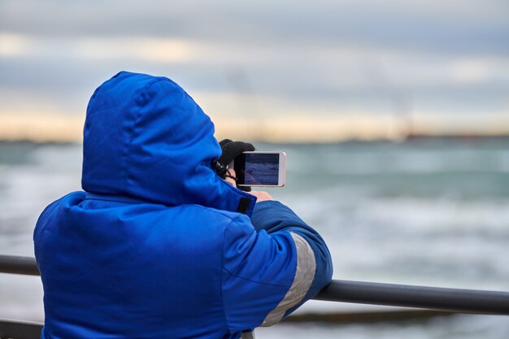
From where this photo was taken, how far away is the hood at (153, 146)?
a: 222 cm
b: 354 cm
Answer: a
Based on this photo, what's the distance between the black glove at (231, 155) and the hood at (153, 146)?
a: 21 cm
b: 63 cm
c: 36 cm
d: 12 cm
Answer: c
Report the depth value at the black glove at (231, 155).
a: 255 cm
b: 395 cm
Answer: a
